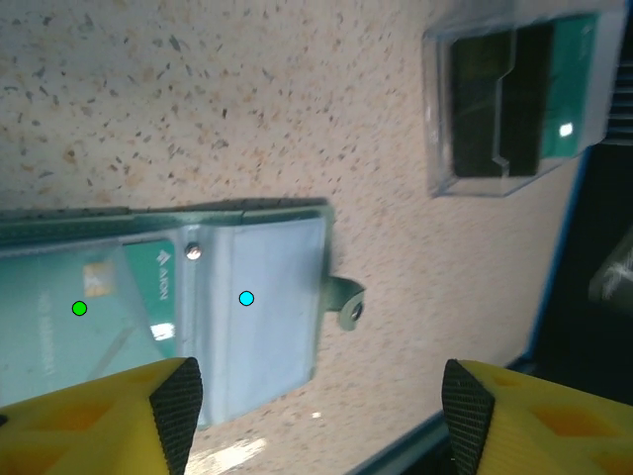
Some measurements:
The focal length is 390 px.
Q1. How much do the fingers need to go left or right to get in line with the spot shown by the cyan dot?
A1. 0.033 m to the left

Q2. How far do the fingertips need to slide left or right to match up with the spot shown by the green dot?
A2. 0.077 m to the left

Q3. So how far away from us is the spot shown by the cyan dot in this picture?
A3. ~0.169 m

